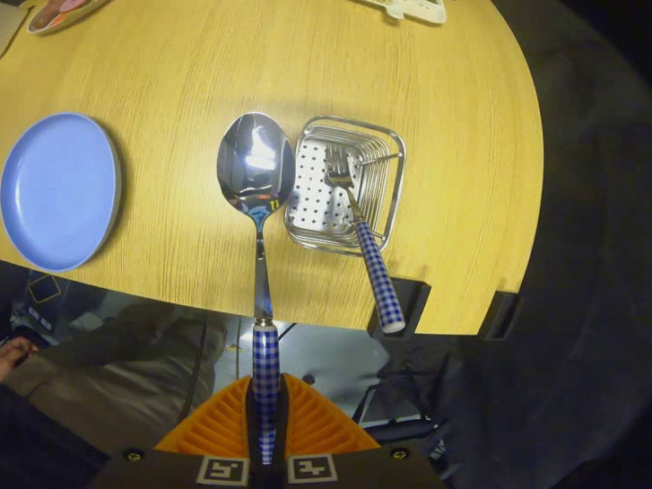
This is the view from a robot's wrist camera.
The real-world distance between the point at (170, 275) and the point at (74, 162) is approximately 198mm.
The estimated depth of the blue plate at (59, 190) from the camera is 237mm.
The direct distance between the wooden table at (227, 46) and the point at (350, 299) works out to 365mm.
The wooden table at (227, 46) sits 249mm from the camera.
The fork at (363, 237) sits 202mm from the camera.
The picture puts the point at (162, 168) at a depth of 264mm.
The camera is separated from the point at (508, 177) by 328mm.
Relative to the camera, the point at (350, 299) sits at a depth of 326mm.
